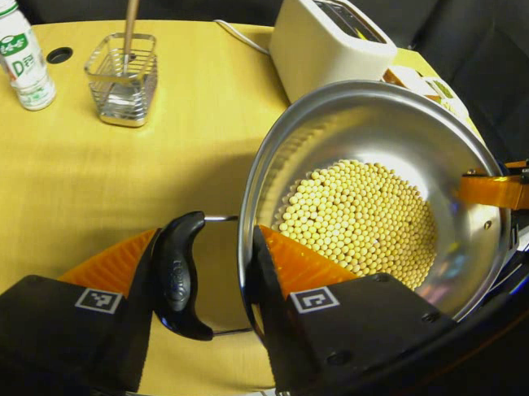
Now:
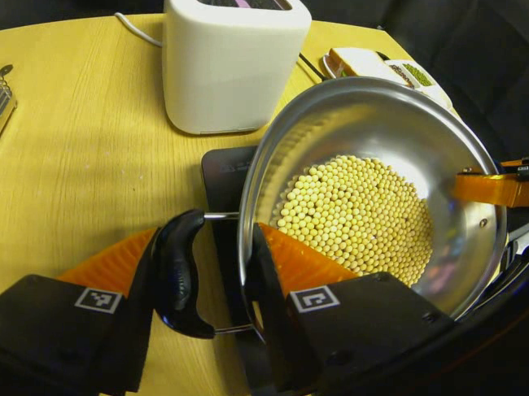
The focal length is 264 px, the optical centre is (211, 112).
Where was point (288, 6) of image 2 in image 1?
[383, 40]
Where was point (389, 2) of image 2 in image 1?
[420, 26]
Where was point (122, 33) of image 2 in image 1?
[229, 38]
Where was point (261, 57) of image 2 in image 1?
[370, 71]
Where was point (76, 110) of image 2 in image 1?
[218, 97]
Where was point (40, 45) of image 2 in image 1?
[156, 39]
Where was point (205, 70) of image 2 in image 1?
[341, 76]
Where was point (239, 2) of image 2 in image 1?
[360, 37]
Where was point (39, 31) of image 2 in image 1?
[148, 26]
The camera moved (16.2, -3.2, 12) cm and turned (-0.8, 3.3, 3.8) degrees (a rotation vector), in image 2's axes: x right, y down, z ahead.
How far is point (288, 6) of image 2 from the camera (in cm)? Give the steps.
In image 1: (383, 40)
Lens distortion: too large to triangulate
Depth ~ 20.7 cm
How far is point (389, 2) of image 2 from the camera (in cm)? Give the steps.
In image 1: (420, 26)
Lens distortion: too large to triangulate
Depth ~ 68.8 cm
